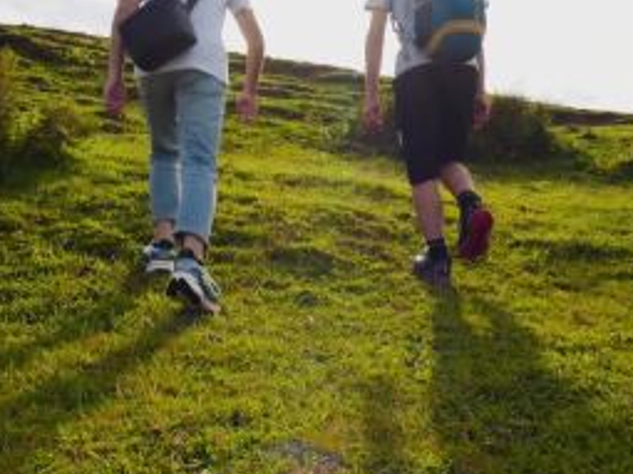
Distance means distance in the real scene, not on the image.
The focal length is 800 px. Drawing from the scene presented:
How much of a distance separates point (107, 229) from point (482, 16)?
4248 mm

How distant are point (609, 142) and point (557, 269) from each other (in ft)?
43.9

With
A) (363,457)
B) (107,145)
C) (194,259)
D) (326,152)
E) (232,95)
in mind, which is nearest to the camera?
(363,457)

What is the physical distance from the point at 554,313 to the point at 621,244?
332 centimetres

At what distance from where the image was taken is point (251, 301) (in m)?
6.50

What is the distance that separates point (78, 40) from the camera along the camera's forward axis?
31.6 m

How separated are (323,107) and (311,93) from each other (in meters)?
4.30

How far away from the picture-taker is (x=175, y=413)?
13.4ft

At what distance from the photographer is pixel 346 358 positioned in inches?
209

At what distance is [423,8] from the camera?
6459mm

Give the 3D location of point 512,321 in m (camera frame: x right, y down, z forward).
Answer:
(1.55, 0.65, 6.42)

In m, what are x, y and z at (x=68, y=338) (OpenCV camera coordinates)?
(-1.62, 0.65, 5.38)

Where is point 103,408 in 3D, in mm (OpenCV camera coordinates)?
(-1066, 843, 4141)

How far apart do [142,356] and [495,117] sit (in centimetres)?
1520

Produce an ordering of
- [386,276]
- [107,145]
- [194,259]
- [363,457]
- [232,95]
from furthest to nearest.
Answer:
[232,95], [107,145], [386,276], [194,259], [363,457]

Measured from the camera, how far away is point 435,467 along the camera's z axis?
12.2 ft

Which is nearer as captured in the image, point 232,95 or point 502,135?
point 502,135

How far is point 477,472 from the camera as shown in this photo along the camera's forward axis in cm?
369

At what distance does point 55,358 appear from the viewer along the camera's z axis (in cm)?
492

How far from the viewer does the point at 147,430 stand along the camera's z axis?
3.90m

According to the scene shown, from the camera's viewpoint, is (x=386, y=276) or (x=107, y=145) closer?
(x=386, y=276)

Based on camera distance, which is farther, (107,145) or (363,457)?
(107,145)

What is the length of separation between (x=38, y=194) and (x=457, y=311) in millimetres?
5188
